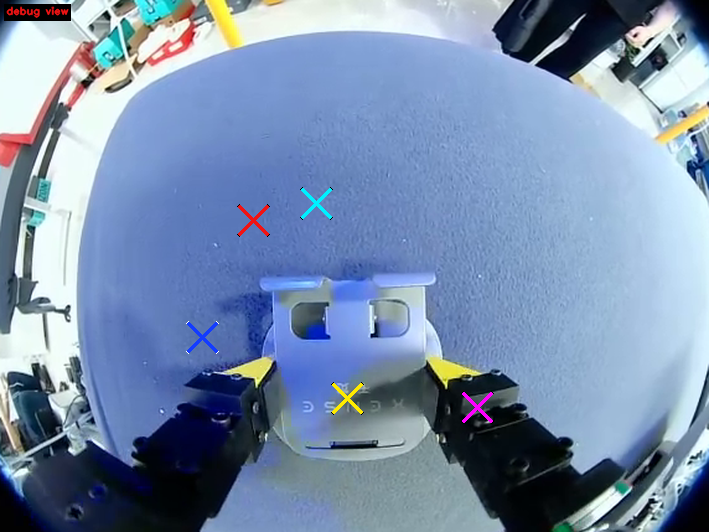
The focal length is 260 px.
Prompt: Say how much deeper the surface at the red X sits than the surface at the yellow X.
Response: 0.025 m.

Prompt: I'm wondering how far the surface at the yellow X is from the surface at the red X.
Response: 0.090 m.

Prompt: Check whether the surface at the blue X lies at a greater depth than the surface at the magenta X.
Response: Yes.

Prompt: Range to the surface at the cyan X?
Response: 0.118 m.

